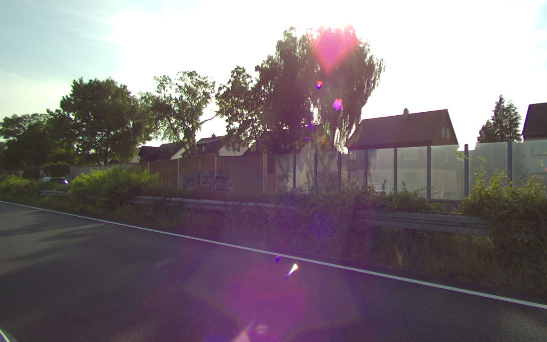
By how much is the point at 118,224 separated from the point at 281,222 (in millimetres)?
5739

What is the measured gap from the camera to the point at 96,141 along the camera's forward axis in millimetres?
60581

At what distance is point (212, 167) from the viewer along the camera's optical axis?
1245 inches

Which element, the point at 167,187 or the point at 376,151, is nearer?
the point at 167,187

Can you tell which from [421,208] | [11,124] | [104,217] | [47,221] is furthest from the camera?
[11,124]

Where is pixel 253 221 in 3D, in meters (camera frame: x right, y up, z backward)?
(-0.51, -1.30, -9.44)

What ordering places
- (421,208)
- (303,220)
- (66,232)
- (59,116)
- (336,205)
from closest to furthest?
(421,208), (336,205), (303,220), (66,232), (59,116)

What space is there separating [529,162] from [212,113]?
34451mm

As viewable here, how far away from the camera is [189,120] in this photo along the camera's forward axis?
136 feet

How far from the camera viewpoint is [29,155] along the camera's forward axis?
246 ft

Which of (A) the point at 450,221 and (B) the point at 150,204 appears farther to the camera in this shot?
(B) the point at 150,204

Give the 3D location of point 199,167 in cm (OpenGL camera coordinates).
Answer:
(-665, 34, -3295)

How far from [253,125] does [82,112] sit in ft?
117

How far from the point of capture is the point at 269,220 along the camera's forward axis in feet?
30.4

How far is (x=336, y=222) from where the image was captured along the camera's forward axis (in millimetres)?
7661

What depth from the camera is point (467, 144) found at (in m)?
18.1

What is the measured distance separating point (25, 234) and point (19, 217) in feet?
17.4

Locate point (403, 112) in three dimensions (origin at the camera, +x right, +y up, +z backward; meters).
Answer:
(16.87, 7.30, -45.38)

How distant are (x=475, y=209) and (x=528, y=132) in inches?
1351

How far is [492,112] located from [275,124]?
21.5 m

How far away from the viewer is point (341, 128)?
1152 inches

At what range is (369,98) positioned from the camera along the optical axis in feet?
87.1

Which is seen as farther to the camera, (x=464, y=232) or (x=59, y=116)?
(x=59, y=116)
